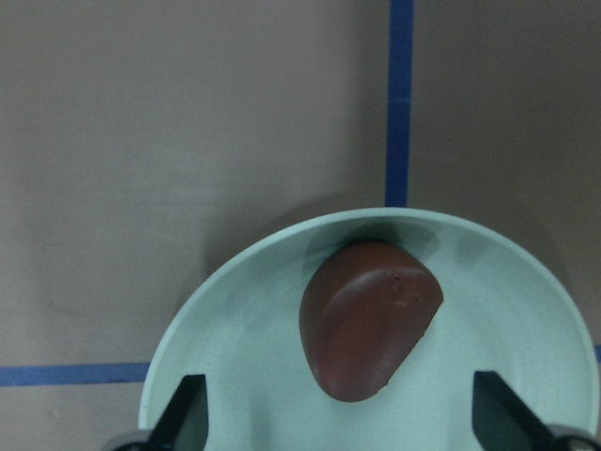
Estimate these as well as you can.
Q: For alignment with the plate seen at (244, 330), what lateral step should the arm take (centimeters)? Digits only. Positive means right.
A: -3.9
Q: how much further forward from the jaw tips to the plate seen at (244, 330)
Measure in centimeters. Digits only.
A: 3.5
